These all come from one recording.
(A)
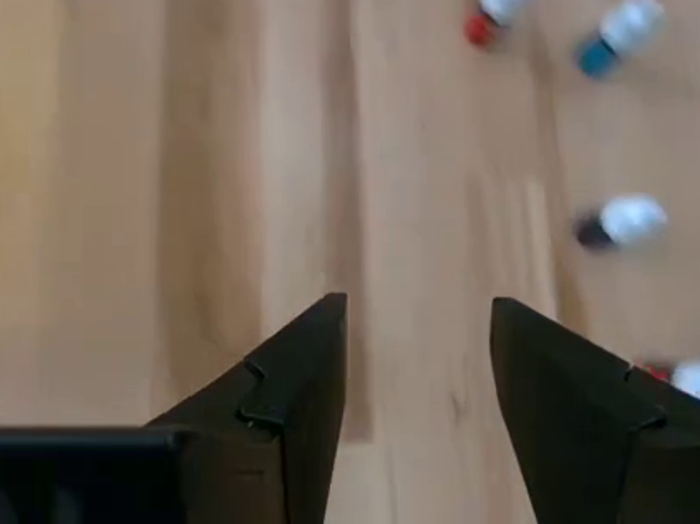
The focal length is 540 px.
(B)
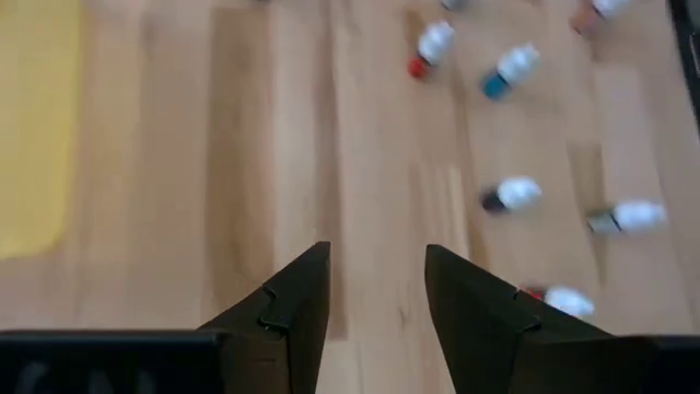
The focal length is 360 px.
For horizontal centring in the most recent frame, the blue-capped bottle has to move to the left.
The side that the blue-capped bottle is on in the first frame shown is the right.
